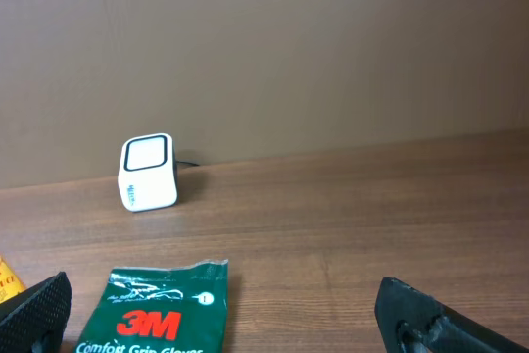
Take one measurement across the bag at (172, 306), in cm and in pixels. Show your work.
Physical span ≈ 13.2 cm
Edge pixels: (97, 306), (226, 306)
Span in pixels = 226 - 97 = 129 px
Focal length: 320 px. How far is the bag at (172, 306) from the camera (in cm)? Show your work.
Depth = focal length × physical span / span in pixels = 320 × 13.2 / 129 = 32.7 cm
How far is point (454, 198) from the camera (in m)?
0.419
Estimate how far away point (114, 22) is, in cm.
53.3
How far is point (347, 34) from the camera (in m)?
0.520
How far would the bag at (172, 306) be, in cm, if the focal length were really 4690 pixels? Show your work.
Depth = focal length × physical span / span in pixels = 4690 × 13.2 / 129 = 479.9 cm
